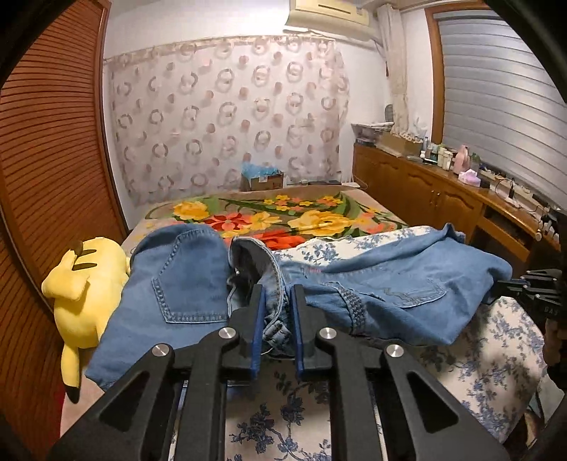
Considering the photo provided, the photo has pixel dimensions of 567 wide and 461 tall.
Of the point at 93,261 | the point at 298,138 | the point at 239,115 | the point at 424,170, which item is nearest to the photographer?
the point at 93,261

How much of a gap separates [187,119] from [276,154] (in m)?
0.875

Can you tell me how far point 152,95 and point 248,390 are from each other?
6.850ft

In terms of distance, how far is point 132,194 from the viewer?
1.721 m

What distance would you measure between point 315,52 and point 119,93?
5.917 feet

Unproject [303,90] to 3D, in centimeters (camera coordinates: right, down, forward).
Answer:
(22.5, -135.0, 165.7)

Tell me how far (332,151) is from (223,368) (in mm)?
2215

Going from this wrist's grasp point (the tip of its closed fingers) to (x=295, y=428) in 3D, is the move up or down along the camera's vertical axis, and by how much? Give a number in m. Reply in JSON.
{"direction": "down", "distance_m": 0.144}

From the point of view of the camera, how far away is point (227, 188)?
1963 millimetres

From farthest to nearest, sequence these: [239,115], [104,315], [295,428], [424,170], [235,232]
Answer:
[239,115] → [424,170] → [235,232] → [104,315] → [295,428]

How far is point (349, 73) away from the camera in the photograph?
5.341 feet

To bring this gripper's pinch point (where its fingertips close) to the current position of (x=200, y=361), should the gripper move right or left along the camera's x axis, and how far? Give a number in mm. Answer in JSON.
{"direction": "left", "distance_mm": 25}

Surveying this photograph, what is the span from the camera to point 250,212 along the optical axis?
3.749ft

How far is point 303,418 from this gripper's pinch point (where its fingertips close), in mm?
144

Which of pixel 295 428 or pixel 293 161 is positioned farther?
pixel 293 161

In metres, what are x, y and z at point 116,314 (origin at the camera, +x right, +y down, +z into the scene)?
(-0.187, 0.086, 0.192)

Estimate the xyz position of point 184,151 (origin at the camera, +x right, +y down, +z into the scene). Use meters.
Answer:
(-0.821, -0.766, 1.690)

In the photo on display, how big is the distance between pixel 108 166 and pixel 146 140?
0.911 meters

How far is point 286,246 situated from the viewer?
859mm

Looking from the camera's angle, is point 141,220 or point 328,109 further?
point 328,109

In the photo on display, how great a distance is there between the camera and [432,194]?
126.9cm

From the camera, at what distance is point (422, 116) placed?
1.455 meters

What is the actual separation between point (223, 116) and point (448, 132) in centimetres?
195.6

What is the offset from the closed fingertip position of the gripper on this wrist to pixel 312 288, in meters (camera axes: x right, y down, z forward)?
(0.021, -0.004, 0.004)

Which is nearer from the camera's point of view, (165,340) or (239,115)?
(165,340)

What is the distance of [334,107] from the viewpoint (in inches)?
70.02

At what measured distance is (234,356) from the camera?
0.067 metres
